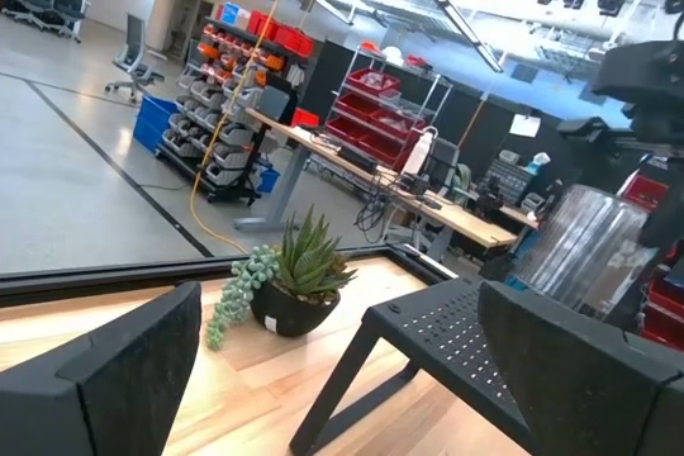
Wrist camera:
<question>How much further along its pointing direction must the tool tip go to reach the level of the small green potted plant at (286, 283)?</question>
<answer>Around 277 mm to go.</answer>
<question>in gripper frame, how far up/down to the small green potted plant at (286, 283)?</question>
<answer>Move 135 mm down.</answer>
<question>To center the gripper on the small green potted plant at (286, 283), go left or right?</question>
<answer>Easy: left.</answer>
